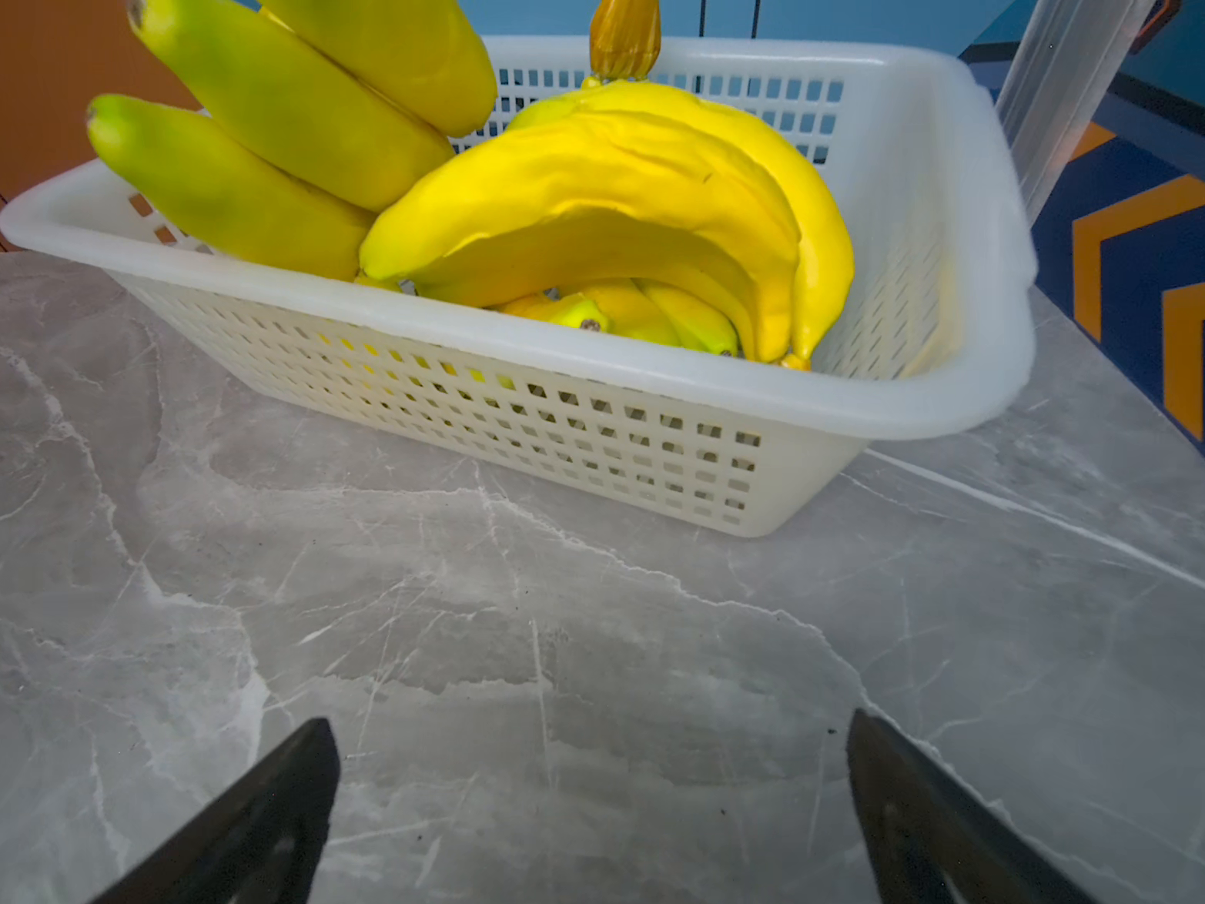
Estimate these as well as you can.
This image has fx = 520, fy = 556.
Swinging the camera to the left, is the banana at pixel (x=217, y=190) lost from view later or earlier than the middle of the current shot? later
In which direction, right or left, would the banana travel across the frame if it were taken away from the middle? left
